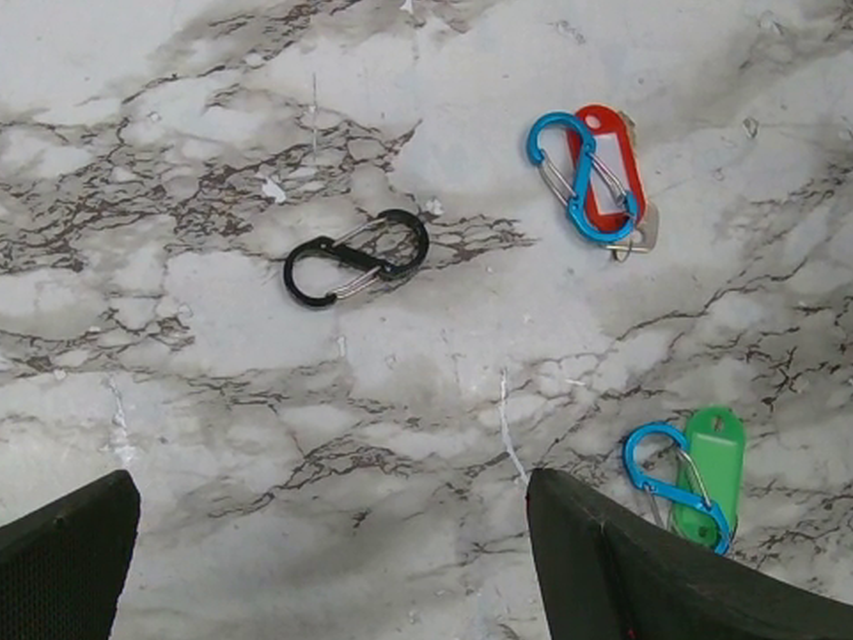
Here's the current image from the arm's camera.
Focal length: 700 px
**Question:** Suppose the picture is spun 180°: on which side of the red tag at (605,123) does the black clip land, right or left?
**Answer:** right

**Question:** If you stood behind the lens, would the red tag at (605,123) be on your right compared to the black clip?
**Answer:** yes

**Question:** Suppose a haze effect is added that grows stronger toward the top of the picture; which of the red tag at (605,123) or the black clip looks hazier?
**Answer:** the red tag

